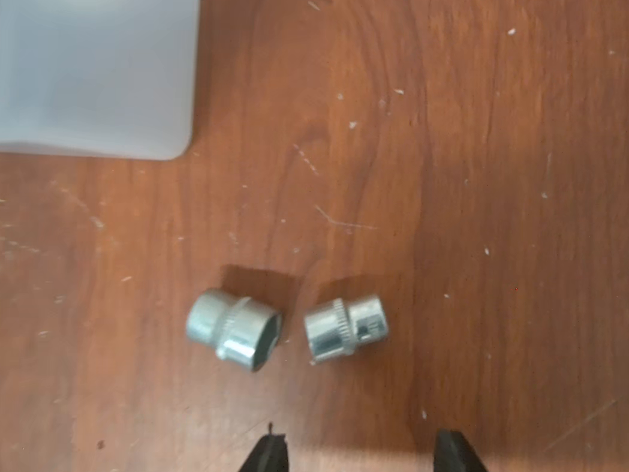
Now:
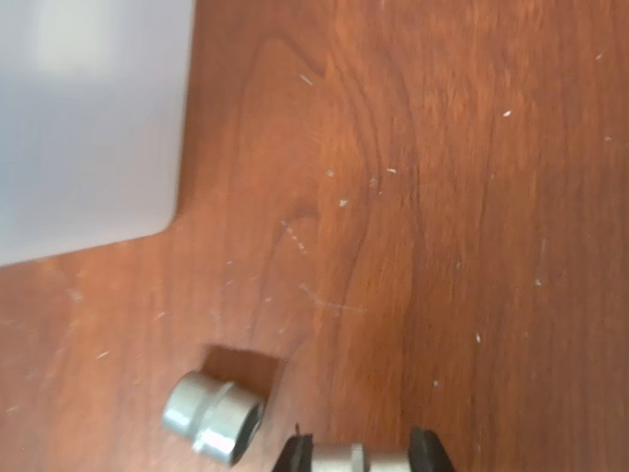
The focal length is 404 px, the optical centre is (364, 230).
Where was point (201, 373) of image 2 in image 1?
[220, 290]
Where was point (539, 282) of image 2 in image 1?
[545, 195]
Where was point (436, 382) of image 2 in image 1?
[447, 295]
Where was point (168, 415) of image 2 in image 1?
[190, 327]
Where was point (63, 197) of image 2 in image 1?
[92, 82]
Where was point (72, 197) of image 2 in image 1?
[100, 85]
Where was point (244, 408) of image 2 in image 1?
[262, 317]
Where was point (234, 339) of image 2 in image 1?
[251, 260]
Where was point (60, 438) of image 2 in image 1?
[88, 359]
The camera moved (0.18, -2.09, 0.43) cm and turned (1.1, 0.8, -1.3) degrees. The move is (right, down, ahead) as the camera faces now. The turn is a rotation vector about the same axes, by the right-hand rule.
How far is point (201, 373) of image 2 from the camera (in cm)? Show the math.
Same point in image 1: (220, 290)
Lens distortion: small, but non-square pixels can throw off triangulation
Depth by eye ~ 12.0 cm
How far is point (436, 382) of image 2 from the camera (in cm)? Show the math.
Same point in image 1: (447, 295)
Lens distortion: small, but non-square pixels can throw off triangulation
Depth by eye ~ 12.1 cm
